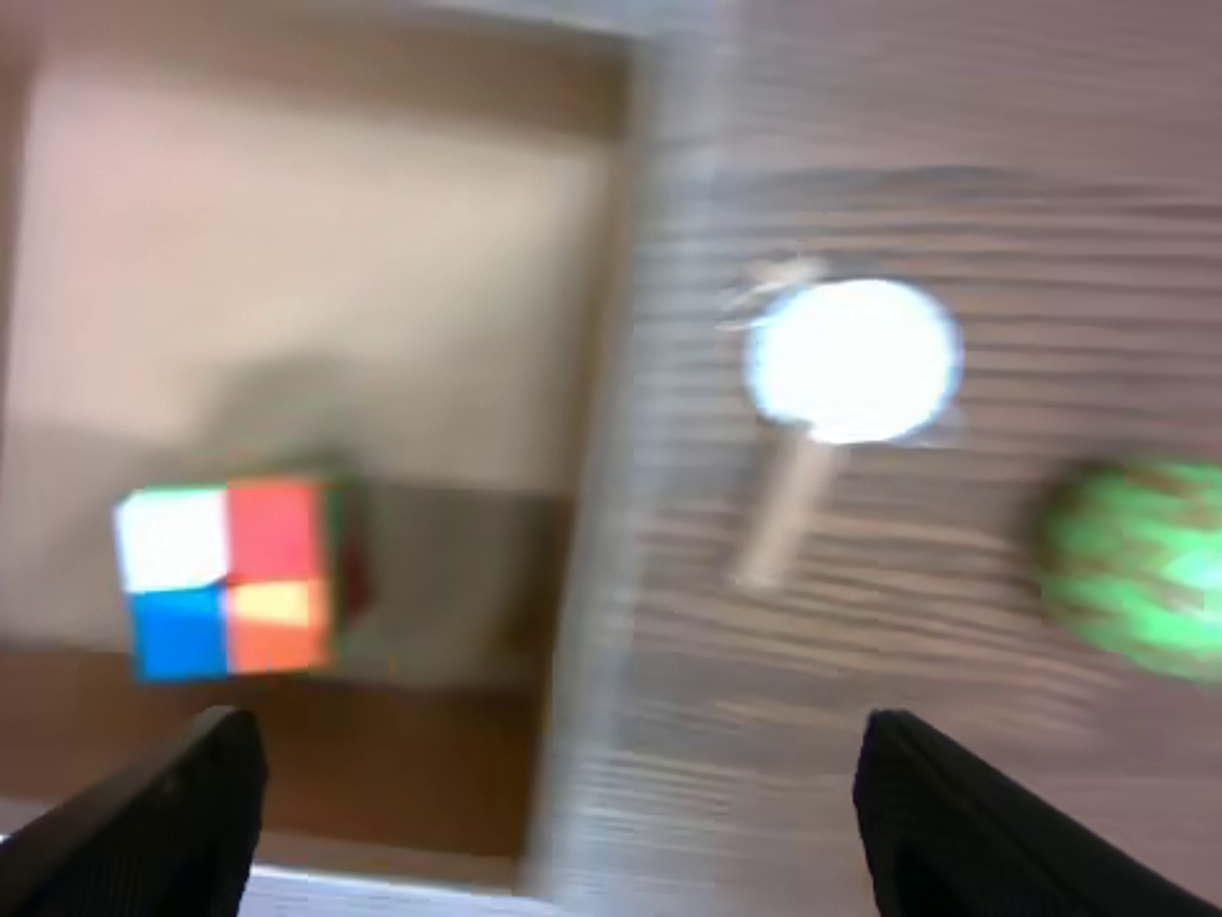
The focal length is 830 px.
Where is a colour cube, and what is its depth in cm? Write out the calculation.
Location: (238, 551)
Edges: (234, 483), (252, 673)
Size in pixels = √((252 - 234)² + (673 - 483)²) = 191 px
Physical size ≈ 5.0 cm
Distance = focal length × physical size / size in pixels = 830 × 5.0 / 191 = 21.7 cm
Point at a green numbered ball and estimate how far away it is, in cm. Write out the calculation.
Location: (1190, 559)
Edges: (1193, 464), (1193, 678)
Size in pixels = 678 - 464 = 214 px
Physical size ≈ 6.1 cm
Distance = focal length × physical size / size in pixels = 830 × 6.1 / 214 = 23.7 cm
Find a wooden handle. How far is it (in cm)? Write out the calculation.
Location: (810, 459)
Edges: (744, 590), (815, 441)
Size in pixels = √((815 - 744)² + (590 - 441)²) = 165 px
Physical size ≈ 5.5 cm
Distance = focal length × physical size / size in pixels = 830 × 5.5 / 165 = 27.7 cm
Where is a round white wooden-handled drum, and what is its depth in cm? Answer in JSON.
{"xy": [854, 342], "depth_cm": 25.7}
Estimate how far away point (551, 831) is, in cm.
17.7
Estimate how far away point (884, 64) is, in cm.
26.3
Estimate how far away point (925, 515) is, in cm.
27.8
